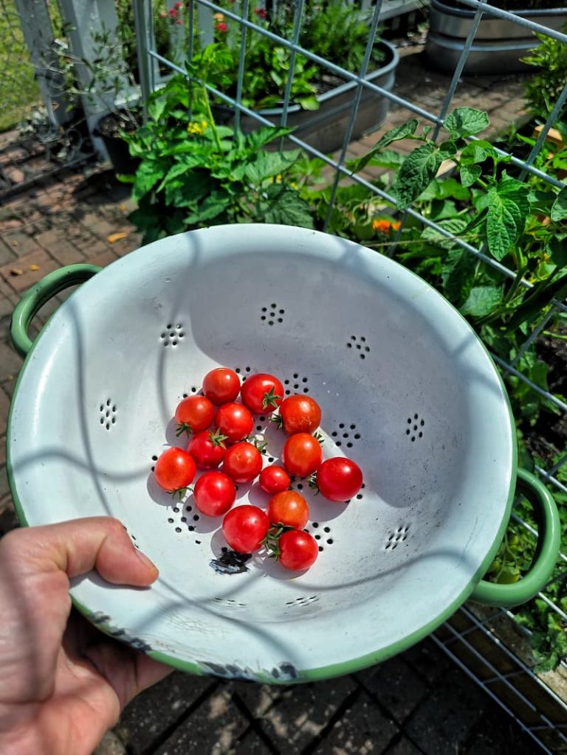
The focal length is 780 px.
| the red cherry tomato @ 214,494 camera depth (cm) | 43.3 |
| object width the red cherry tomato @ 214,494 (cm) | 2.5 |
